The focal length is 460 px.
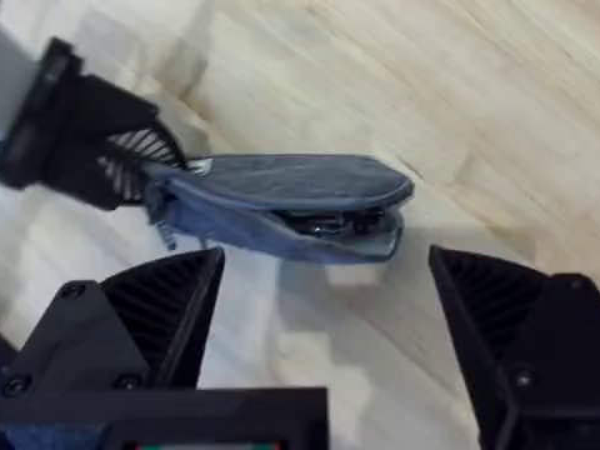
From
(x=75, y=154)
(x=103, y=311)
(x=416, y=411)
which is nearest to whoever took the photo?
(x=103, y=311)

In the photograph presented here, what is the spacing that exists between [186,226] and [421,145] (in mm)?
221

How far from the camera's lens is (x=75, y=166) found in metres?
0.316

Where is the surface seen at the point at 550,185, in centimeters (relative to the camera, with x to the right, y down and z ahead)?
(22.6, -3.6, 40.2)

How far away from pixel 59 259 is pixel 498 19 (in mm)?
473

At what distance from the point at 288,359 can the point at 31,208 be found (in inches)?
11.42

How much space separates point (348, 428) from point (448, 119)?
0.978 feet

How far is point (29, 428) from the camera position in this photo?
3.86 inches

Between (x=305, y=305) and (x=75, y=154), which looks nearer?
(x=75, y=154)

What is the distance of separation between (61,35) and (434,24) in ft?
1.185

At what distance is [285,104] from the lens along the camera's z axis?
43.1 centimetres

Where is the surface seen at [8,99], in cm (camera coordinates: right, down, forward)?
(-17.3, -7.5, 27.8)

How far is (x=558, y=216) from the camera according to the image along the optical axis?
40.1 cm

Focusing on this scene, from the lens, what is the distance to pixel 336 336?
16.63 inches

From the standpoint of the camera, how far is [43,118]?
0.297 metres

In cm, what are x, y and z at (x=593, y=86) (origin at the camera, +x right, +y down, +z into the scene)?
(26.5, -12.5, 39.9)

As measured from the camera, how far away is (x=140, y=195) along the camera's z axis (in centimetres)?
35.0

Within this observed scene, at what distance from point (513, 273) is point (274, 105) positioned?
327mm

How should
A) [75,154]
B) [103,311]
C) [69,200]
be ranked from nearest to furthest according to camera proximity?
[103,311]
[75,154]
[69,200]

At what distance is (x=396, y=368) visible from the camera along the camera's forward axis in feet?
1.363

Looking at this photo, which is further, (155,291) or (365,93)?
(365,93)

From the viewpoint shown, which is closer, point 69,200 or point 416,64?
point 416,64

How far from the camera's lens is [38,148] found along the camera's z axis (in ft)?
0.977
